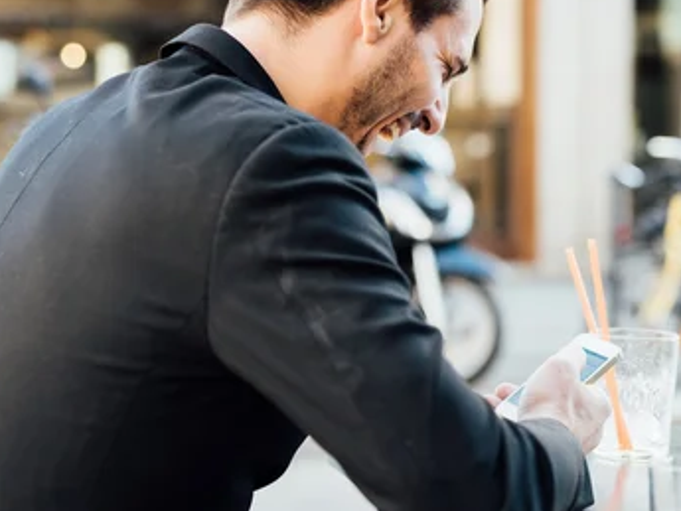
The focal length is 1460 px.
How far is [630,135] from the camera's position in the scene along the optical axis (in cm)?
1321

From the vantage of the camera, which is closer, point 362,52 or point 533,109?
point 362,52

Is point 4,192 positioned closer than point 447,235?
Yes

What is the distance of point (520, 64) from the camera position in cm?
1320

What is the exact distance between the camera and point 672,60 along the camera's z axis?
13.8m

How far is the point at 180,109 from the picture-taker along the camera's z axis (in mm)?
1387

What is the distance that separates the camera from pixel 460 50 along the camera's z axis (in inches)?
63.9

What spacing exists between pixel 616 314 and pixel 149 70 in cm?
673

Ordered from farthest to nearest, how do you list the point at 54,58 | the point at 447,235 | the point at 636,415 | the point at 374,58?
the point at 54,58 → the point at 447,235 → the point at 636,415 → the point at 374,58

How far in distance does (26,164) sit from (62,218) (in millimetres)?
158

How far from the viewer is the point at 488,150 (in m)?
13.4

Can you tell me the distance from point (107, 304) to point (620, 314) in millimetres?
6889

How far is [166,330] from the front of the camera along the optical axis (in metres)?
1.30

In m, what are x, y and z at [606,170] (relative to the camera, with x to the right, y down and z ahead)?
(2.34, -0.75, 12.83)

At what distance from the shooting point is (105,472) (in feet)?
4.32

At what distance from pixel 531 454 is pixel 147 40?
11.9 meters

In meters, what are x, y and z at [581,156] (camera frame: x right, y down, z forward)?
(2.13, -0.87, 12.89)

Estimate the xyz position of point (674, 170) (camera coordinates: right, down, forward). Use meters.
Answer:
(1.72, -0.44, 7.55)

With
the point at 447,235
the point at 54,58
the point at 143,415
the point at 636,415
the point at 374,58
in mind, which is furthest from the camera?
the point at 54,58

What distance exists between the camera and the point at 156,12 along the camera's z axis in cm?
1295

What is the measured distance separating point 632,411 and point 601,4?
11.5 meters

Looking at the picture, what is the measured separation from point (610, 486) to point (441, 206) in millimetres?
5223

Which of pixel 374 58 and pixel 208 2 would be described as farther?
pixel 208 2
